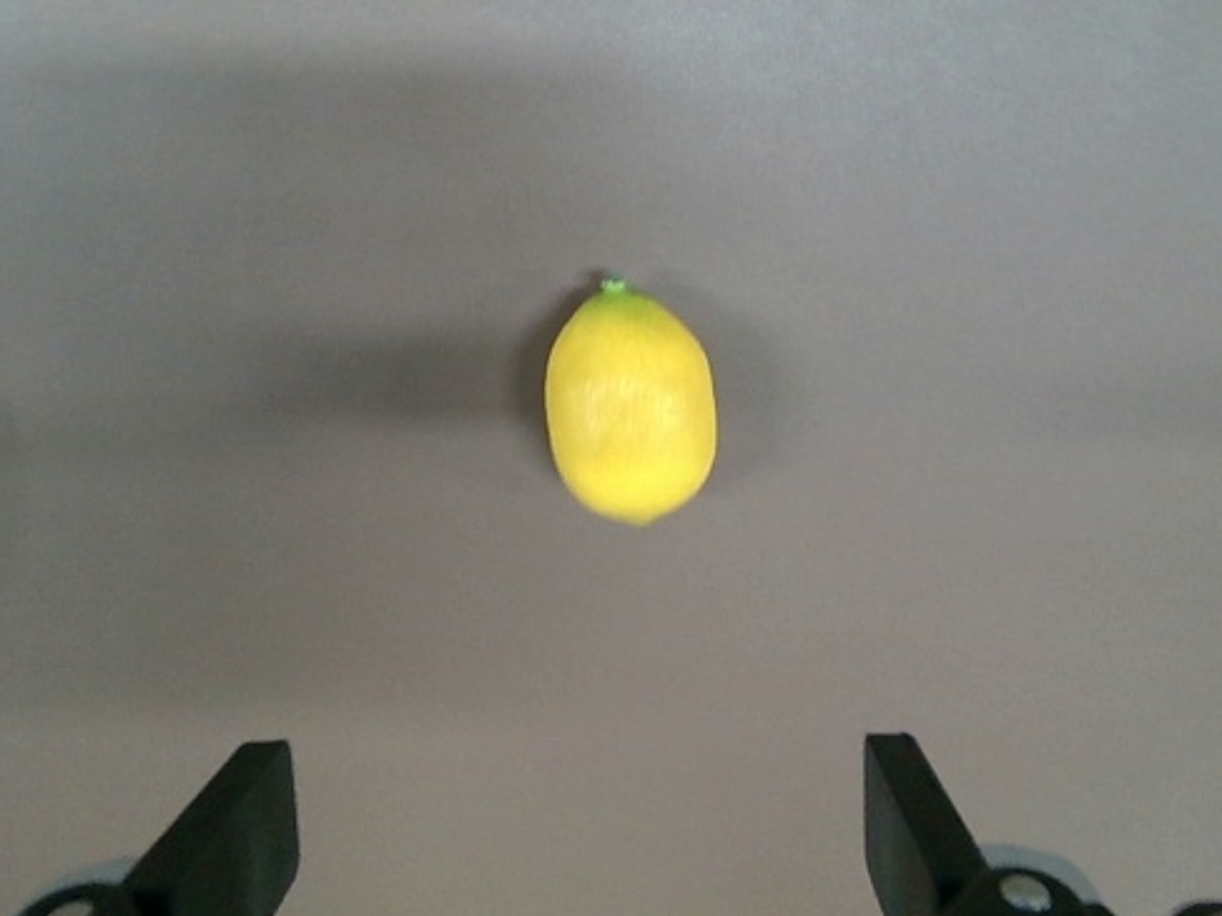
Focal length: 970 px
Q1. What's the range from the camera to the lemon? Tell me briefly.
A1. 33 centimetres.

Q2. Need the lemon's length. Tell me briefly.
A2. Somewhere around 8 centimetres.

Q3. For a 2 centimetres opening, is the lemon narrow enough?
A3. no

